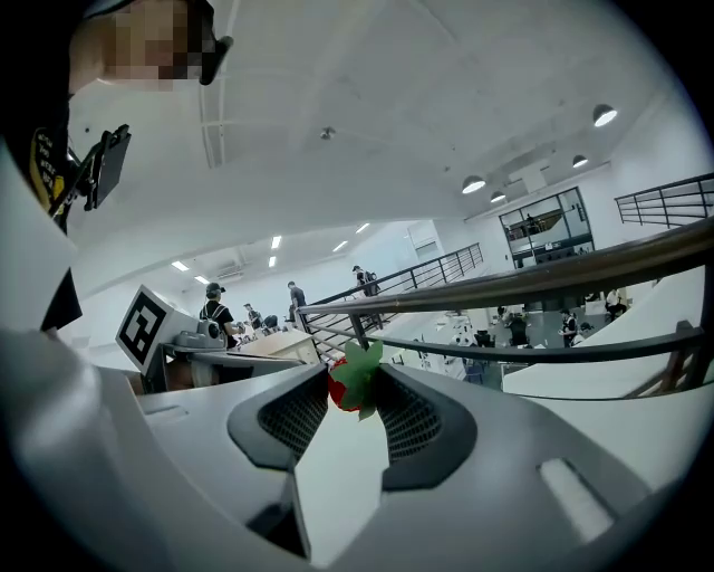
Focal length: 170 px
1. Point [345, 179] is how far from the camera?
About 299 cm.
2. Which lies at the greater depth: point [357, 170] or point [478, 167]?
Point [478, 167].
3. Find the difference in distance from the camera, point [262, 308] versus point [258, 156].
About 488 cm.
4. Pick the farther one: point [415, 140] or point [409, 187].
Point [409, 187].
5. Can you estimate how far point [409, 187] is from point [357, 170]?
About 166 cm.
